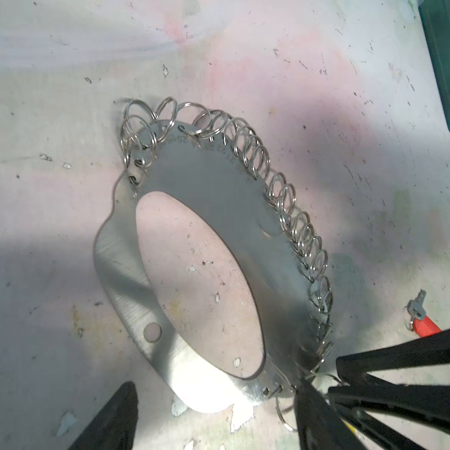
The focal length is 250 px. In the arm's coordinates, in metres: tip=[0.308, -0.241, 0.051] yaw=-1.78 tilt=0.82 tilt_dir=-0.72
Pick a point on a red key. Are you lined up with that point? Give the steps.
Red key: pixel (426, 326)
Where the gripper would land if it went straight down: (175, 371)
Gap right in the picture ≈ 0.233 m
Gap up in the picture ≈ 0.013 m
Picture right, in the arm's axes = (cos(yaw), sin(yaw)) = (cos(-1.78), sin(-1.78)) = (-0.208, -0.978)
Picture up, in the arm's axes = (-sin(yaw), cos(yaw)) = (0.978, -0.208)
Move = gap right × picture right + gap up × picture up = 0.233 × (-0.208, -0.978) + 0.013 × (0.978, -0.208) = (-0.036, -0.231) m
New position = tip + move = (0.308, -0.241) + (-0.036, -0.231) = (0.272, -0.472) m
Length of the move = √((-0.036)² + (-0.231)²) = 0.234 m
Lined up (within 0.02 m)? 0.234 ≥ 0.02, so no
